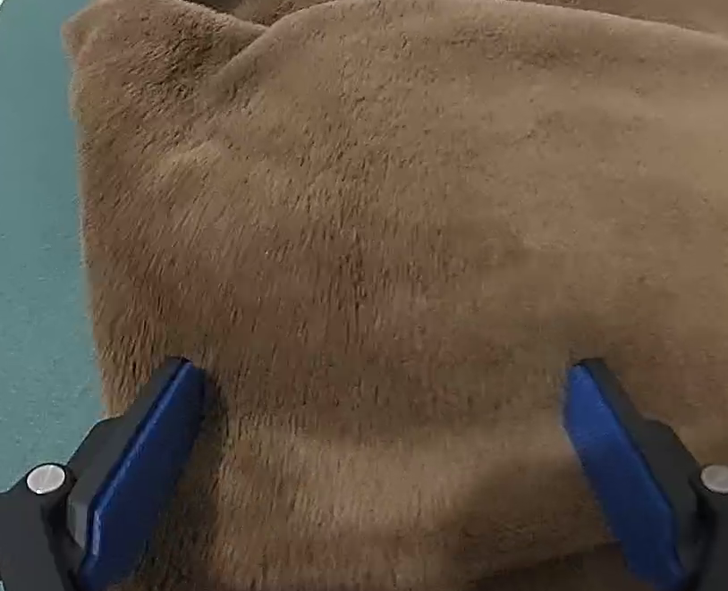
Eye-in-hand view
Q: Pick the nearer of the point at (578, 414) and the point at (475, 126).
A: point at (578, 414)
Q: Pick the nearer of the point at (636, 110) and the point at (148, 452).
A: point at (148, 452)
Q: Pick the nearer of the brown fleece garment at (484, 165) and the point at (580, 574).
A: point at (580, 574)
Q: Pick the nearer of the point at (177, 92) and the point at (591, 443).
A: point at (591, 443)
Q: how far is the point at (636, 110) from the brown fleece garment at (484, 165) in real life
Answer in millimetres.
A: 53
